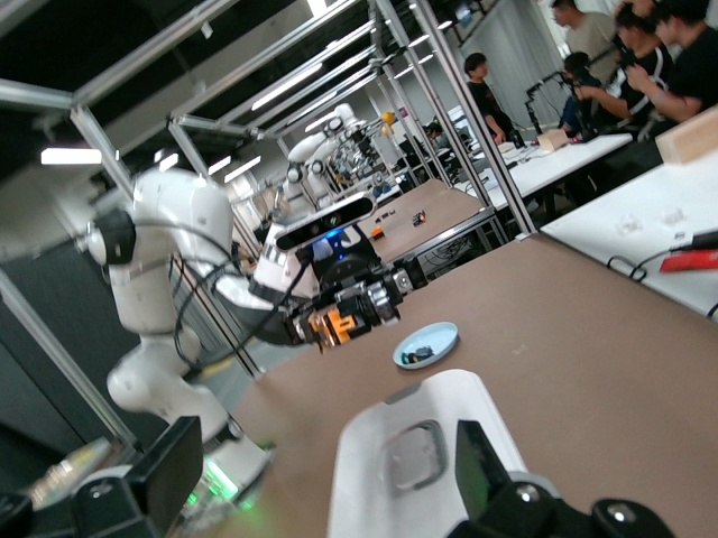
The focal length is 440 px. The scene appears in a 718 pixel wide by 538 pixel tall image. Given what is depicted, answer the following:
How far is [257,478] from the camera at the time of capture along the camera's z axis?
1.004m

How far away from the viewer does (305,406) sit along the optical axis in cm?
121.9

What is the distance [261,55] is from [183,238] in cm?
161.4

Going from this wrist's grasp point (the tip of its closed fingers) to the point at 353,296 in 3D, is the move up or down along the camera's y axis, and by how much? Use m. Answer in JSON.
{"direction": "up", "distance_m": 0.035}

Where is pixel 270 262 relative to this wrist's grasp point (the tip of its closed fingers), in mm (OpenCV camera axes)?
(-107, -70, 402)

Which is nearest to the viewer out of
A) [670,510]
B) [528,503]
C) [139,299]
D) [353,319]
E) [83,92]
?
[528,503]

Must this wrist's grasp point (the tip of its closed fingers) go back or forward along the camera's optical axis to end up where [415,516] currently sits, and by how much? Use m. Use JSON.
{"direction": "forward", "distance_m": 0.293}

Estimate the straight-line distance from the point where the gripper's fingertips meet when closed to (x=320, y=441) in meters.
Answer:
0.912

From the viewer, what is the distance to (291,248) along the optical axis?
47.6 centimetres

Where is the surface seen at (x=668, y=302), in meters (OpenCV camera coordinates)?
(0.570, 0.058, 0.801)

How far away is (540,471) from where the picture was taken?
2.031 feet

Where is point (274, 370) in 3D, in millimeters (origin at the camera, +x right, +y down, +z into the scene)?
(-331, 377, 1642)

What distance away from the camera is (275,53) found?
6.573 ft

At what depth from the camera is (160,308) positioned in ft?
2.922

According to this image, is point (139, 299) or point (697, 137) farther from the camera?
point (697, 137)

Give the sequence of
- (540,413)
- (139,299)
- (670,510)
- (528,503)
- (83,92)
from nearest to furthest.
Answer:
1. (528,503)
2. (670,510)
3. (540,413)
4. (139,299)
5. (83,92)

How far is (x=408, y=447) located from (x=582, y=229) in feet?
3.368

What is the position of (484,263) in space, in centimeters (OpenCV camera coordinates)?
(41.9, -2.4, 149.0)

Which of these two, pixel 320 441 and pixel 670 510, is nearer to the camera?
pixel 670 510

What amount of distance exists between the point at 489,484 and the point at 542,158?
2.767 metres

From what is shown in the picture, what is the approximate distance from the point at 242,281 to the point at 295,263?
145mm

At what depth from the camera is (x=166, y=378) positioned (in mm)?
899

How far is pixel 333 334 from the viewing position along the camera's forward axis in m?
0.418

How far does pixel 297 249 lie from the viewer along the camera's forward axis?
491mm

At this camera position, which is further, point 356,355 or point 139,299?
point 356,355

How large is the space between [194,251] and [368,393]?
0.593m

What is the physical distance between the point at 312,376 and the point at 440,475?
94.4 cm
